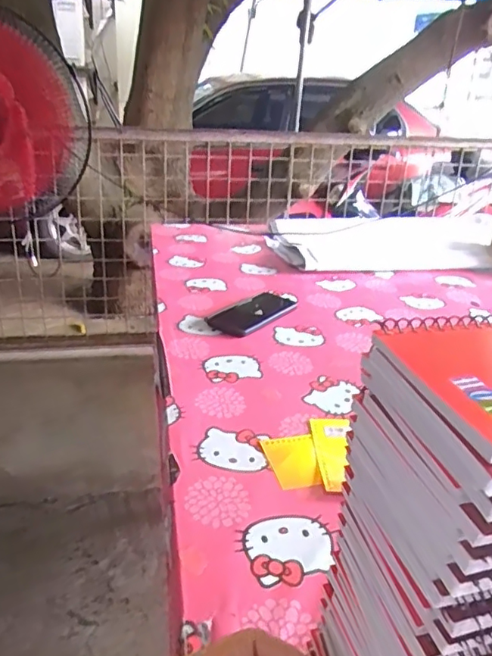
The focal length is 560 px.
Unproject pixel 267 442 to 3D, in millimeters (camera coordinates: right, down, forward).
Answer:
(24, 127, 623)

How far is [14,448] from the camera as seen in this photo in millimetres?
1628

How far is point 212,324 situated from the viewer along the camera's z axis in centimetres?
89.1

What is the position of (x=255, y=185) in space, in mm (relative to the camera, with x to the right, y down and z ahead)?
(26, -387, 1501)

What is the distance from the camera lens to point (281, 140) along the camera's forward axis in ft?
4.825

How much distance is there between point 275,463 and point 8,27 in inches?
35.27

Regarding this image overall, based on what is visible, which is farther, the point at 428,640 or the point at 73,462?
the point at 73,462

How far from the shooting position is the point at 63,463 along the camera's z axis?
1.689 m

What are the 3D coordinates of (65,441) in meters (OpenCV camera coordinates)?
(-0.533, 0.334, 1.658)

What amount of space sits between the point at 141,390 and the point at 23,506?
528 mm

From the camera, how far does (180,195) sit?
1.573m

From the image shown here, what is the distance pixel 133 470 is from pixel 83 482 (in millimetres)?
154

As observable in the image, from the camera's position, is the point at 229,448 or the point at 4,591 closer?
the point at 229,448

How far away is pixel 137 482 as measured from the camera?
5.802 ft

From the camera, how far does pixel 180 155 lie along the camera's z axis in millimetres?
1449

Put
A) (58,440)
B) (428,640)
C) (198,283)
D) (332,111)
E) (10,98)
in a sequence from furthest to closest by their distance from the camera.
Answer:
(332,111)
(58,440)
(10,98)
(198,283)
(428,640)

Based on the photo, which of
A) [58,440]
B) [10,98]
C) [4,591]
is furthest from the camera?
[58,440]

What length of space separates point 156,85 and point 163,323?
80.29 inches

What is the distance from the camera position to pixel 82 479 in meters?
1.724

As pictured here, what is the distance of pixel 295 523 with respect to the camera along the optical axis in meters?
0.514

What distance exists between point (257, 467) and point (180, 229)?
96.7 centimetres

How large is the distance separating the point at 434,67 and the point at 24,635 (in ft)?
8.201

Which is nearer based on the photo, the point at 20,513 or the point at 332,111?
the point at 20,513
